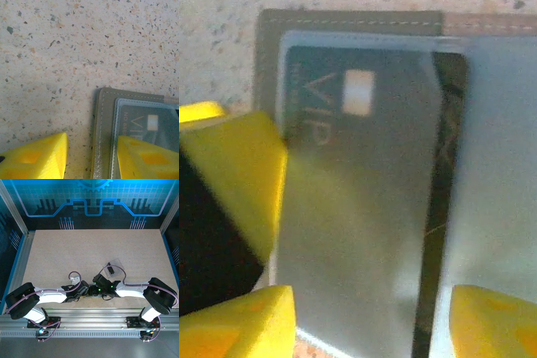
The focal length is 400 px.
### How far must I push the gripper forward so the fingertips line up with the black credit card @ (x=344, y=133) in cm? No need to be exact.
3 cm

### what's the in-plane offset to the card holder @ (x=354, y=17) from the tool tip's line
Give it in cm. No need to be exact.
Left: 0 cm, then up: 6 cm

### What would it take, sideways and vertically, for the arm to point at the black credit card @ (x=344, y=133) in cm? No need to be exact.
Left: 1 cm, then up: 3 cm

### Measured only along the gripper's pointing direction, how far away from the fingertips is the card holder @ (x=354, y=17) in cm? No need to be exact.
5 cm

